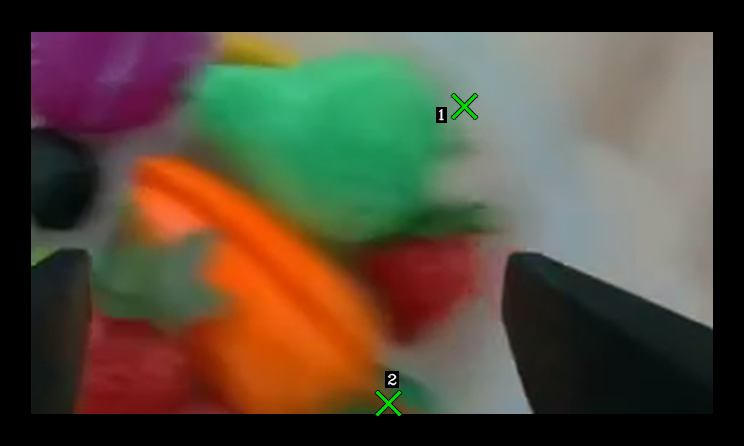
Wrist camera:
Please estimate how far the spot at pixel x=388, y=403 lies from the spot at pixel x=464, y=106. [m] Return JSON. {"answer_m": 0.11}
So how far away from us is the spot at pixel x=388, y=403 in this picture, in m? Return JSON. {"answer_m": 0.19}
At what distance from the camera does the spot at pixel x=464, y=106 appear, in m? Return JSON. {"answer_m": 0.25}
